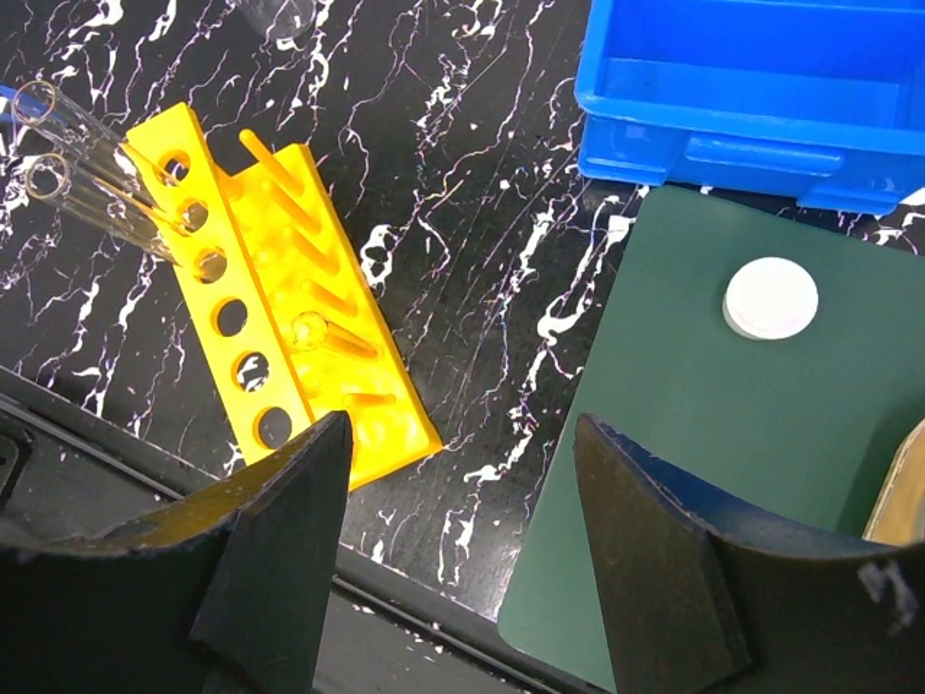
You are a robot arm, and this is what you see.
- end effector to the blue bin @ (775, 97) axial (meters): 0.27
- the blue bin lateral offset from jaws (meters): right by 0.20
